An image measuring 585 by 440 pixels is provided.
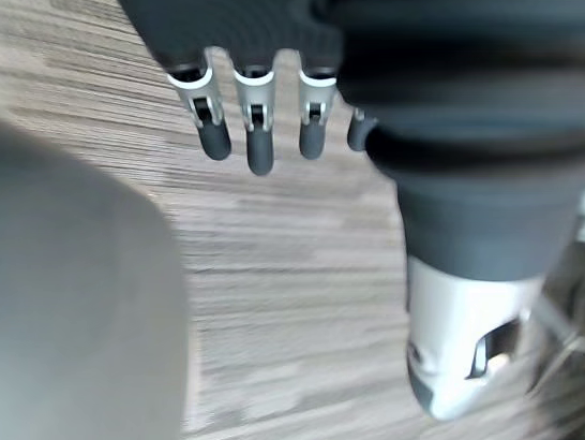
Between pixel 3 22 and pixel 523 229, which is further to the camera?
pixel 3 22

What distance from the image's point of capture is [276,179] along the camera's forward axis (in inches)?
25.83

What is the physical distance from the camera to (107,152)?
20.38 inches

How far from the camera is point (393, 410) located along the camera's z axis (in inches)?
30.19

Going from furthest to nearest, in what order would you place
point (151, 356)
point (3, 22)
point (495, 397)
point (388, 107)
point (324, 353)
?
1. point (495, 397)
2. point (324, 353)
3. point (3, 22)
4. point (151, 356)
5. point (388, 107)

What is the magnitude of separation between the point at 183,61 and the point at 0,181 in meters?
0.054

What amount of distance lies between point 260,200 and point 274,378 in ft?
1.148

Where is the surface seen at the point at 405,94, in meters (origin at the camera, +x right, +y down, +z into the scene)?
(0.022, -0.024, 0.062)

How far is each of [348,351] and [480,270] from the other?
26.60 inches

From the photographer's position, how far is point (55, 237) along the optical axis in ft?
0.261

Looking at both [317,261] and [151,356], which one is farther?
[317,261]

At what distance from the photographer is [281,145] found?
2.176ft

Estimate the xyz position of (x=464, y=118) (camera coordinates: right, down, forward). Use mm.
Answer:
(33, -19, 62)

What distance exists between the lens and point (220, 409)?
583 mm

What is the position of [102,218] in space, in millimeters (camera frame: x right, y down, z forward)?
(-54, 0, 92)

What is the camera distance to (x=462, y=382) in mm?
140

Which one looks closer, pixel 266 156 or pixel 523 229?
pixel 523 229

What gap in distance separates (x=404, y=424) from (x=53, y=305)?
35.74 inches

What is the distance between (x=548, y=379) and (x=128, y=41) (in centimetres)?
146.1

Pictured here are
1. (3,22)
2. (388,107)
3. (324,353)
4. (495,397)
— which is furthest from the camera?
(495,397)

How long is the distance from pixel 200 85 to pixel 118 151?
1.578ft

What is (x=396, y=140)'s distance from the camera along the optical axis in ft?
0.253

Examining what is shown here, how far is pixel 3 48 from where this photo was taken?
18.24 inches
